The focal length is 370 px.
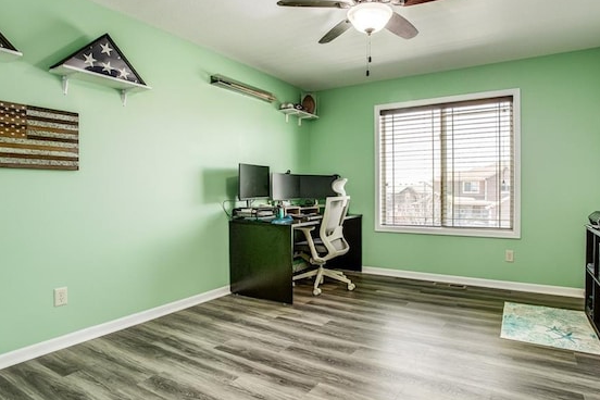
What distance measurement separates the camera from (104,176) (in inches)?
112

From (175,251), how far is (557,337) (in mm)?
3111

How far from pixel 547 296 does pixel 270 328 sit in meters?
2.79

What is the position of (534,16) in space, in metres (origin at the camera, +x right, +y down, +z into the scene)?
(1.87, -1.46, 2.87)

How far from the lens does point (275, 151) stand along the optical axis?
461 centimetres

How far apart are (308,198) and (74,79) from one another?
2839 millimetres

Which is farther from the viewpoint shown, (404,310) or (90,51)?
(404,310)

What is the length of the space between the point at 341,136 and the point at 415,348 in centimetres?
312

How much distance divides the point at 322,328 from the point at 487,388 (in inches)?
48.6

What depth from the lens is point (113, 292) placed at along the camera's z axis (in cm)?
292

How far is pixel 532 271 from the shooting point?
3.84 m

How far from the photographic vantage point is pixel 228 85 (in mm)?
3773

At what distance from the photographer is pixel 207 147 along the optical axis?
12.1ft

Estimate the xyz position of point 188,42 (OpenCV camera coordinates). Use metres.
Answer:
(-1.03, -1.46, 3.45)

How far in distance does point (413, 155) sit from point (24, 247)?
390cm

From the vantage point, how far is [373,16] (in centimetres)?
216

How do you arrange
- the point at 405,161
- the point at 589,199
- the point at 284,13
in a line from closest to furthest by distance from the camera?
the point at 284,13
the point at 589,199
the point at 405,161

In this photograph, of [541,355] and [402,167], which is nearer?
[541,355]

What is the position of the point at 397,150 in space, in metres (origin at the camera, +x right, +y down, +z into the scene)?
(1.24, -0.63, 4.67)

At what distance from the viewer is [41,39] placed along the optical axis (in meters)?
2.48

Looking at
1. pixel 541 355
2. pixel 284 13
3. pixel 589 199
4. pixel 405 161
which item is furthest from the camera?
pixel 405 161

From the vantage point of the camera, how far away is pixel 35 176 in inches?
96.8

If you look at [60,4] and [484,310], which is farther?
[484,310]
